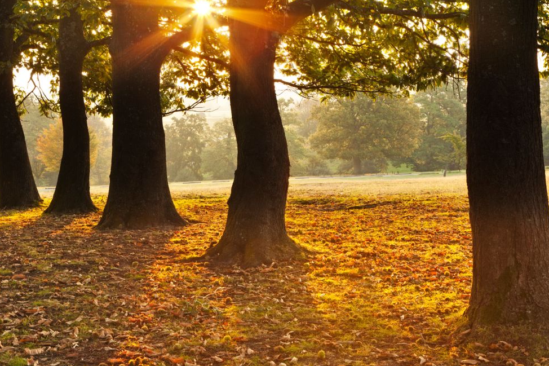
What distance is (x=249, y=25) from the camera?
909 centimetres

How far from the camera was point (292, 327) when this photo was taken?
610cm

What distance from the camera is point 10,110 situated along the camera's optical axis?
18.2m

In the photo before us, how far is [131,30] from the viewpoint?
41.4 ft

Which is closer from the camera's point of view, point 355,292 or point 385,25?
point 355,292

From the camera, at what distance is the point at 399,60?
50.6ft

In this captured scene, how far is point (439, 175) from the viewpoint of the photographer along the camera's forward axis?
6125cm

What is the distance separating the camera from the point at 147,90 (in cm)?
1278

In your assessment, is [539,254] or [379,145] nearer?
[539,254]

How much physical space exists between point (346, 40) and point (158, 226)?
6.67 metres

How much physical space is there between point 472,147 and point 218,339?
305 centimetres

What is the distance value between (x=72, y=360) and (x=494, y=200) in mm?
4015

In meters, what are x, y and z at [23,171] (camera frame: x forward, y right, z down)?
(18.80, -8.23, -0.37)

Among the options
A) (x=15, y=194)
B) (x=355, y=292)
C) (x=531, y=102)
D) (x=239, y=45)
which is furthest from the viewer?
(x=15, y=194)

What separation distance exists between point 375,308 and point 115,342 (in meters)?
2.94

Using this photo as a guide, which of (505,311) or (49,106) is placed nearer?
(505,311)

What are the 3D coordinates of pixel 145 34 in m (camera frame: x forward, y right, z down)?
(12.70, -2.88, -3.31)

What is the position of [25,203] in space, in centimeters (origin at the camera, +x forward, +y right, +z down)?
(1859, -806, 65)

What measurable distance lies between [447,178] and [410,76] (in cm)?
3320

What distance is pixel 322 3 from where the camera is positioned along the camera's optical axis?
9.17 meters

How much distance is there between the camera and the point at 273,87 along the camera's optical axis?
951 centimetres

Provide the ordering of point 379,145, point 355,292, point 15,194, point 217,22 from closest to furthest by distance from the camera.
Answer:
1. point 355,292
2. point 217,22
3. point 15,194
4. point 379,145

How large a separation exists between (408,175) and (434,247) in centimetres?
5217
